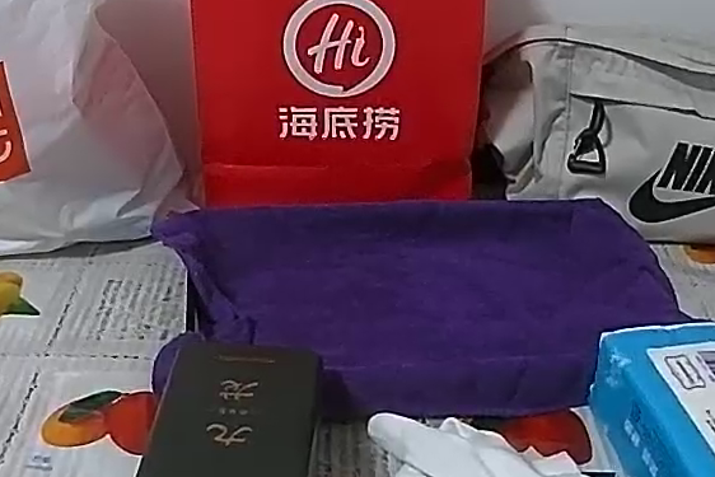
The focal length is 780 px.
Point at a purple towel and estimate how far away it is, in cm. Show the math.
Position in the image: (430, 305)
Opposite edges: (204, 314), (679, 303)
Apparent size = √((679 − 204)² + (314 − 303)²) = 475 px
Physical size ≈ 33.2 cm
Distance from the camera = focal length × physical size / apparent size = 780 × 33.2 / 475 = 54.5 cm
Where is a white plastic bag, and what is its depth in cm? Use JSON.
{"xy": [13, 122], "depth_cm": 50.6}
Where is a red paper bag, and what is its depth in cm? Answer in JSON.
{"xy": [337, 8], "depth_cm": 55.3}
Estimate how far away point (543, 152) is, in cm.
63.8
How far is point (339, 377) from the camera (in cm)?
43.8
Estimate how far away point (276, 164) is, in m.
0.630
